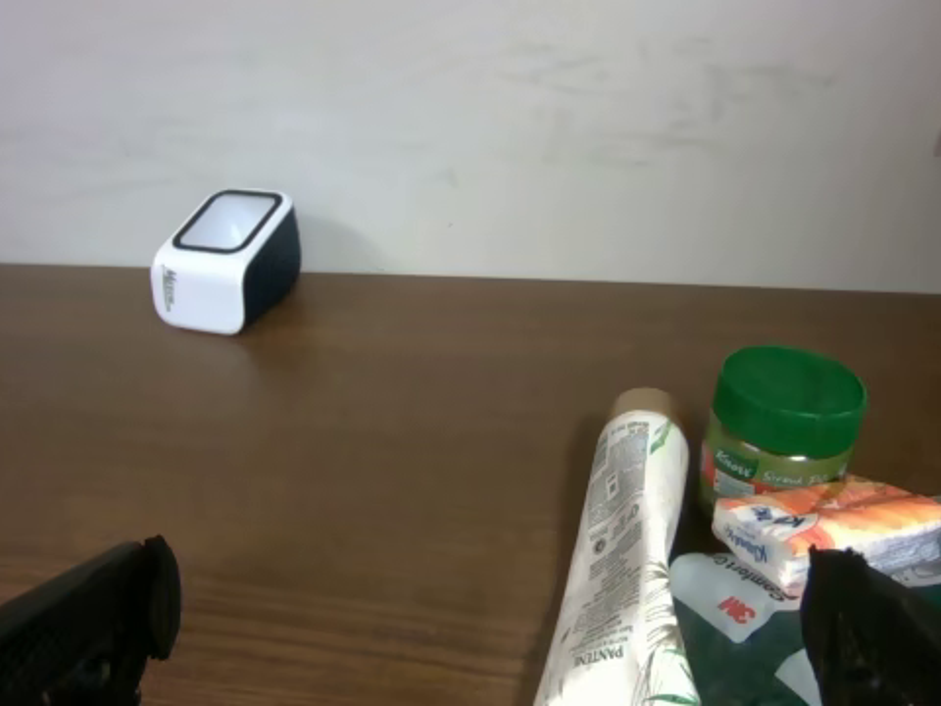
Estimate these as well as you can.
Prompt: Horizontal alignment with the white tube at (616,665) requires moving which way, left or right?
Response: right

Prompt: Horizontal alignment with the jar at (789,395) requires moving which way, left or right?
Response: right

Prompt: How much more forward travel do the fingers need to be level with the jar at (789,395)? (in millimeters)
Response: approximately 188 mm

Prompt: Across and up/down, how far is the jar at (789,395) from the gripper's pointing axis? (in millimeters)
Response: right 146 mm and down 70 mm

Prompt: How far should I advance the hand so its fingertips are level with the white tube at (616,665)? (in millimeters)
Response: approximately 79 mm

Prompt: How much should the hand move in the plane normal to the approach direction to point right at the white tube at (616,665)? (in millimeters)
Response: right 48 mm and down 115 mm

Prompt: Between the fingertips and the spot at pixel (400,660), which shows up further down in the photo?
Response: the spot at pixel (400,660)

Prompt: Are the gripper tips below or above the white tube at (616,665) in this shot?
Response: above

